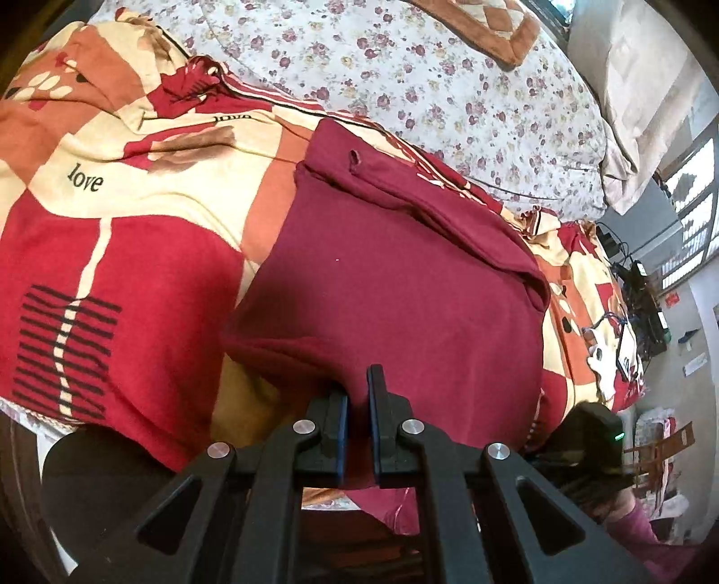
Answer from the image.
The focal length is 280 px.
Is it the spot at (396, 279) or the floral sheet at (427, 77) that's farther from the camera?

The floral sheet.

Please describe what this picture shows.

A black gripper reaches toward a maroon cloth laid on a colourful patterned blanket, with a floral sheet behind it and a cluttered room off to the right.

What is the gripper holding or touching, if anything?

It appears to be pinching or touching the near edge of the maroon cloth.

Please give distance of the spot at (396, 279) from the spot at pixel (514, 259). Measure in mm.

Approx. 214mm.

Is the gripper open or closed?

Closed, or very nearly closed

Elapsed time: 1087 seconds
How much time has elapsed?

The elapsed time is 1087 seconds.

